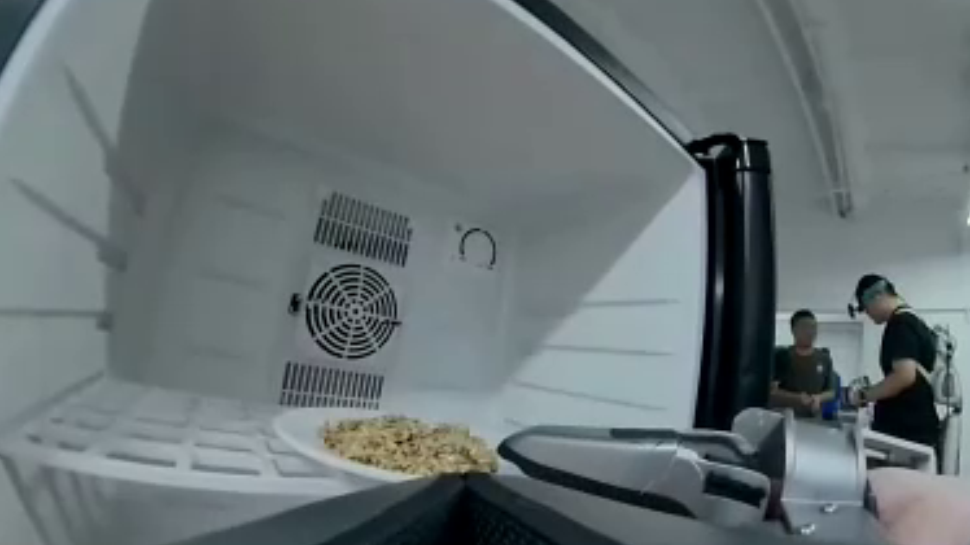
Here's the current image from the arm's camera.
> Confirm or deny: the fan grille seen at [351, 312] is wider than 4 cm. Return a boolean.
True
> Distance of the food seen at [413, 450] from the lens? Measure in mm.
Roughly 171 mm from the viewpoint.
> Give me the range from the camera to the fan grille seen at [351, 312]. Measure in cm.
It's roughly 32.0 cm from the lens.
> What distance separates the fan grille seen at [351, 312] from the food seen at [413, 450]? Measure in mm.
That's roughly 172 mm.
